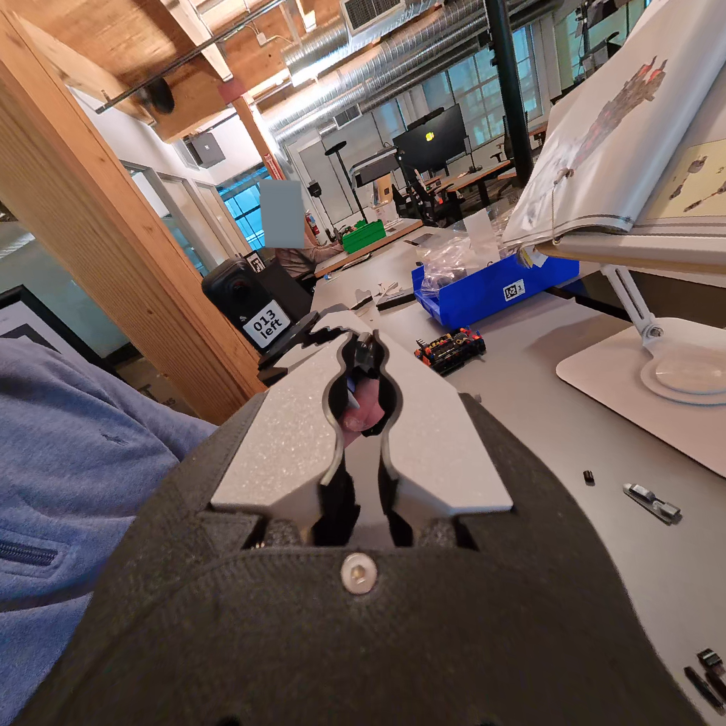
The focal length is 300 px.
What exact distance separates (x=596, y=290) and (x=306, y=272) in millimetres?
2052

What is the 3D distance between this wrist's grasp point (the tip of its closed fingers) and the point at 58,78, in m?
0.97

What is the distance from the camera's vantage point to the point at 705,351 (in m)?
0.34

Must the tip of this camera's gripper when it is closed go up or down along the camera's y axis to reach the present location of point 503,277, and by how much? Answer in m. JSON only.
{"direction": "up", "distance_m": 0.147}

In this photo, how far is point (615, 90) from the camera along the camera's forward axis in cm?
30.3

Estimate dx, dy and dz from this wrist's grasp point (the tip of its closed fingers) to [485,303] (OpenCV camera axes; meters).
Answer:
(0.240, -0.103, 0.447)

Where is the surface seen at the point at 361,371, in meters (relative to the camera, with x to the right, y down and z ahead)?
(-0.001, 0.007, 0.254)

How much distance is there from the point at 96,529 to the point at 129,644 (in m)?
0.29

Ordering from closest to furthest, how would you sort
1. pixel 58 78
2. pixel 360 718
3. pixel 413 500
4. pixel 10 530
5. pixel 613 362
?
pixel 360 718 < pixel 413 500 < pixel 10 530 < pixel 613 362 < pixel 58 78

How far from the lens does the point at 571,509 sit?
0.207 ft

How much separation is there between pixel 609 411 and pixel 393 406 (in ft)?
1.17

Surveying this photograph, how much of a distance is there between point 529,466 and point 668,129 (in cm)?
34.0

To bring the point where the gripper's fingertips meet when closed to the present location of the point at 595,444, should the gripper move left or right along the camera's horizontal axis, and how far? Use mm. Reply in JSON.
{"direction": "right", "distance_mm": 238}

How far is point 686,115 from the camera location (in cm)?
23.8

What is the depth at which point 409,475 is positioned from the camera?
69mm

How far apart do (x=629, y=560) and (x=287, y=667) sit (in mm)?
304

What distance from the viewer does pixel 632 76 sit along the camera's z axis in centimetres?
28.0

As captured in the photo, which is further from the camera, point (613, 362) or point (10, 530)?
point (613, 362)

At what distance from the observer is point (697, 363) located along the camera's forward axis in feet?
1.07

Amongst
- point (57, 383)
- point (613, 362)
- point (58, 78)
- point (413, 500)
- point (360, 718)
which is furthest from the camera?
point (58, 78)

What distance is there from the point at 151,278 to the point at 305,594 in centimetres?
80.7

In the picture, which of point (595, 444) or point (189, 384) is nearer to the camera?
point (595, 444)

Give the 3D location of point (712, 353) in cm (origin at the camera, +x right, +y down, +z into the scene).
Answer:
(37.8, -1.0, 33.0)

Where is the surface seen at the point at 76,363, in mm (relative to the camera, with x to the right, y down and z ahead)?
(-341, 1, 362)

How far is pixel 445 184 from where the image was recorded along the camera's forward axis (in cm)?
426.0

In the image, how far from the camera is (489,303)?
0.60 metres

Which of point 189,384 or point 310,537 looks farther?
point 189,384
